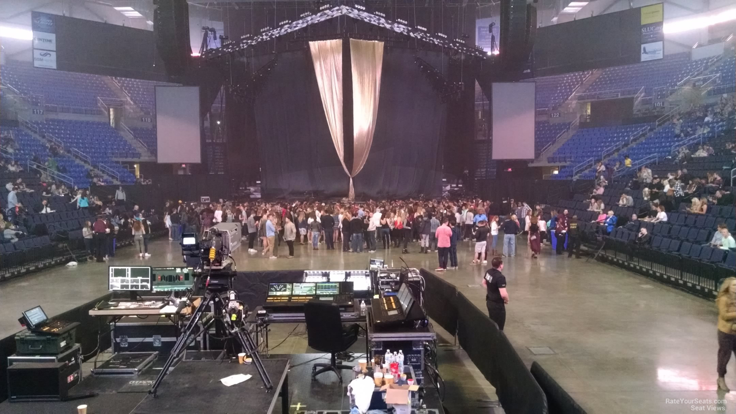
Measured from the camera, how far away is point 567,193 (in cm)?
1948

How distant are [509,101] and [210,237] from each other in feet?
53.6

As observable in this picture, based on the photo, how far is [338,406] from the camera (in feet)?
15.6

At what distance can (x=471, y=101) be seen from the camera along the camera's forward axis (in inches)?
826

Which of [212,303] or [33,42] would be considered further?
[33,42]

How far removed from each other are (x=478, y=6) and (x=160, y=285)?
19620 mm

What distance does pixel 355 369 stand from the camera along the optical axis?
3.92m

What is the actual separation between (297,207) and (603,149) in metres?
15.5

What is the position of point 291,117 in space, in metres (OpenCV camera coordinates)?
(-3.51, -4.14, 21.78)

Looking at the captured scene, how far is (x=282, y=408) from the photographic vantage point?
387cm

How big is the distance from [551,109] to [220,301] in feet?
86.0

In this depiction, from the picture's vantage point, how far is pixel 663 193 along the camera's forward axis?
47.7ft

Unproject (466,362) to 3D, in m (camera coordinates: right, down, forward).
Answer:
(1.27, 2.01, 6.12)

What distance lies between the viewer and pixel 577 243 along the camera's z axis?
13109 mm

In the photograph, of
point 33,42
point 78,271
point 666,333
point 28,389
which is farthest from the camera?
point 33,42

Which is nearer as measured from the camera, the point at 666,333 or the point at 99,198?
the point at 666,333

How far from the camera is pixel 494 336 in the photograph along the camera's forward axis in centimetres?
462

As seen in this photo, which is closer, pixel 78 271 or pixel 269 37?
pixel 78 271

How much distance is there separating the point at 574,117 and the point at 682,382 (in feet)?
78.1

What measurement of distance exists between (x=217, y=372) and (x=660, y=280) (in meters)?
10.1

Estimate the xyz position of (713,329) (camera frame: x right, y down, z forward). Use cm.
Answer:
(520, 184, 712)

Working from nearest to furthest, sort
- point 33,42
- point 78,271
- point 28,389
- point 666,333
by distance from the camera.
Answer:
1. point 28,389
2. point 666,333
3. point 78,271
4. point 33,42

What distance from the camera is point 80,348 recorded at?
5.30 meters
